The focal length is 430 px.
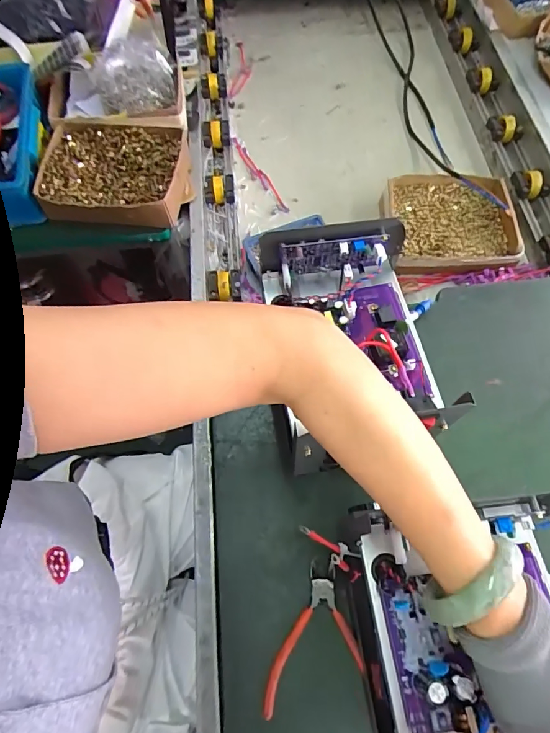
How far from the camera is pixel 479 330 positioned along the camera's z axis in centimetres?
58.9

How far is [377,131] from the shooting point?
896 millimetres

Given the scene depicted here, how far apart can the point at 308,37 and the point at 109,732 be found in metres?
1.38

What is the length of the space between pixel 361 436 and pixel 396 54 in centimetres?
116.4

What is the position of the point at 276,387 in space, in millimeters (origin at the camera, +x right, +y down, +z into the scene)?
(1, 13, 253)

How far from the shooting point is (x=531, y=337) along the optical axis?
0.59 metres

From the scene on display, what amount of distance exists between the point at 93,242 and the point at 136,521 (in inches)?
18.15

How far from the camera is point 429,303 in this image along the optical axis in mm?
598

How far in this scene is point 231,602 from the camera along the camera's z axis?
46.3 cm

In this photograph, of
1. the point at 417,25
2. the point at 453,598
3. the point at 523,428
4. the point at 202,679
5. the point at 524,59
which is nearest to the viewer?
the point at 453,598

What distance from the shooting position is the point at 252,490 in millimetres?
509

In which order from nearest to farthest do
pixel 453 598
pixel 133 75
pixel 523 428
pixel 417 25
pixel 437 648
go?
pixel 453 598
pixel 437 648
pixel 523 428
pixel 133 75
pixel 417 25

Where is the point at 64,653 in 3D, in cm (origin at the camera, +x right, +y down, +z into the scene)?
(-11.6, 15.8, 23.5)

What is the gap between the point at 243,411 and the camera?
1.804 ft

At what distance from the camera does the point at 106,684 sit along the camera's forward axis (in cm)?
26.5

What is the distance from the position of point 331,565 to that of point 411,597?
14.6cm

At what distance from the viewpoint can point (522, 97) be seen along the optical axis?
838 millimetres

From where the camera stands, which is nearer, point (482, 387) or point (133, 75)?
point (482, 387)

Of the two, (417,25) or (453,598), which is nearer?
(453,598)

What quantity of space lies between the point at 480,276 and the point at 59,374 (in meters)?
0.69

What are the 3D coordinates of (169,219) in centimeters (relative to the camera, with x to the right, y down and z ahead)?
(-16.6, -23.2, 67.3)

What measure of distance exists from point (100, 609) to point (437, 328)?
498 mm

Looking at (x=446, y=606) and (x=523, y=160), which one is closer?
(x=446, y=606)
